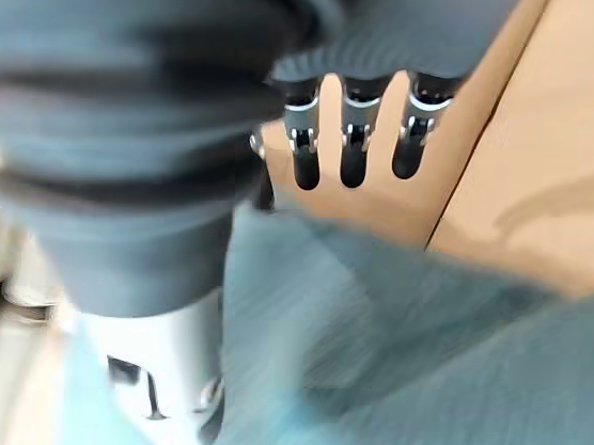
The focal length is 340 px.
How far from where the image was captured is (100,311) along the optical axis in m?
0.055

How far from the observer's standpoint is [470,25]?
74mm

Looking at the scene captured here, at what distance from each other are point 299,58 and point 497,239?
0.161 metres

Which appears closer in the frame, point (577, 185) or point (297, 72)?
point (297, 72)

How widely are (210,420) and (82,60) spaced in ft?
0.253

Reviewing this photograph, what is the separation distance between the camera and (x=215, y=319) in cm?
7.0

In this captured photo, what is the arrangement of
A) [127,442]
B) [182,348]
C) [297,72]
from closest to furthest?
[182,348] < [297,72] < [127,442]

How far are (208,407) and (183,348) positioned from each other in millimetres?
21

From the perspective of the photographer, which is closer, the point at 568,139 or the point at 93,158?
the point at 93,158

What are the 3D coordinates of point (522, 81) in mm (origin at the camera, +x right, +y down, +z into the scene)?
(117, -72, 185)

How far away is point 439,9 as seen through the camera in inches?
2.70

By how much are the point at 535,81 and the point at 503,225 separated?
0.074 metres

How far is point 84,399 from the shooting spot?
0.140m

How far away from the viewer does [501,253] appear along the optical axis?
188 mm

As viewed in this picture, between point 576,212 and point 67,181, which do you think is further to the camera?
point 576,212

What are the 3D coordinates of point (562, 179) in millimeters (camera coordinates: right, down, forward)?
(132, -21, 174)

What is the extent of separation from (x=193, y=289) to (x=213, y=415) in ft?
0.126

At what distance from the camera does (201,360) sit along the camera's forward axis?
70 mm

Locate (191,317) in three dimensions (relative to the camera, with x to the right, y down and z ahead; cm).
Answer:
(-2.0, 1.9, 6.4)

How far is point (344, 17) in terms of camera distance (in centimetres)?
6.7

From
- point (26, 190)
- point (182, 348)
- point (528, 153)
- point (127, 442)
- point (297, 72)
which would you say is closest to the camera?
point (26, 190)

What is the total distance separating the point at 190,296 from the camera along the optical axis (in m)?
0.062

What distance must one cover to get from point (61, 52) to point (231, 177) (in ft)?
0.084
